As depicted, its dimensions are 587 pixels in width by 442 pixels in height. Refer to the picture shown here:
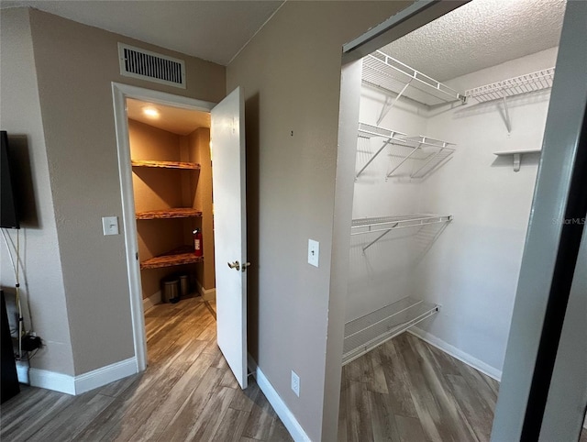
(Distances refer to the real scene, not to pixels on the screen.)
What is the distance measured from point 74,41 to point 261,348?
7.58 ft

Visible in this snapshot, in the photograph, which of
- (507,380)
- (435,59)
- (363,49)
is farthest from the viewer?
(435,59)

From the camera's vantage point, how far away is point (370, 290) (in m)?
2.11

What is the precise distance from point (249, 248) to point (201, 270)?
1690 millimetres

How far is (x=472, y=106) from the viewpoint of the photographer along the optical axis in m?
1.90

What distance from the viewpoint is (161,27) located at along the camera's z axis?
1.43 m

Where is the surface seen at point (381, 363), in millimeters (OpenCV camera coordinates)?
(751, 1223, 2018)

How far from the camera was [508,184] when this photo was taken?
1.75 meters

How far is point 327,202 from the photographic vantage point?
104 centimetres

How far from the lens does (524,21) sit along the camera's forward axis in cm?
125

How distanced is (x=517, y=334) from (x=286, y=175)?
3.66 ft

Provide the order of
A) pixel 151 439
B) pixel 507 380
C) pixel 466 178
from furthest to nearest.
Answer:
pixel 466 178
pixel 151 439
pixel 507 380

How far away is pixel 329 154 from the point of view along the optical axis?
101 centimetres

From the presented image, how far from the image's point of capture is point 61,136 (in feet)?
4.70

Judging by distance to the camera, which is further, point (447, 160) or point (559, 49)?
point (447, 160)

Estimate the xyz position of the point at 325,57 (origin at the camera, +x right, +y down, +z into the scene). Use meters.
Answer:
(0.13, -0.69, 1.00)

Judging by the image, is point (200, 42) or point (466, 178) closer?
point (200, 42)

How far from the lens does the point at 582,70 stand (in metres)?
0.27

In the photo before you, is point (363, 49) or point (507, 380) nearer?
point (507, 380)

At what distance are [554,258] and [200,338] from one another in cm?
261

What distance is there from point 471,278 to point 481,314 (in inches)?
11.8

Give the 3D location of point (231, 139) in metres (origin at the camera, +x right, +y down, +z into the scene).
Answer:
(-0.41, -0.53, 1.54)

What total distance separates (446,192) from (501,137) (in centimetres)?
54
